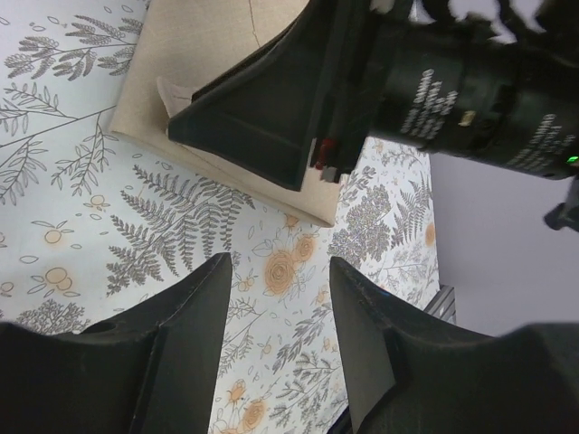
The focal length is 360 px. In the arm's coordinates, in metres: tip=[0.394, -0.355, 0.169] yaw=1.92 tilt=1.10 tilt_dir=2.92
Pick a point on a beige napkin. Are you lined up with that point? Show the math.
Beige napkin: at (194, 40)
Where the gripper would land if it went straight down: (130, 240)
Gap right in the picture ≈ 0.038 m
Gap up in the picture ≈ 0.146 m
Picture right, in the arm's axes = (cos(yaw), sin(yaw)) = (cos(1.92), sin(1.92)) = (-0.342, 0.940)
Picture up, in the arm's axes = (-sin(yaw), cos(yaw)) = (-0.940, -0.342)
Move = gap right × picture right + gap up × picture up = 0.038 × (-0.342, 0.940) + 0.146 × (-0.940, -0.342) = (-0.150, -0.014) m
Goal = tip + move = (0.394, -0.355) + (-0.150, -0.014) = (0.244, -0.369) m
Length of the move = √((-0.150)² + (-0.014)²) = 0.151 m
Lined up (within 0.02 m)? 0.151 ≥ 0.02, so no
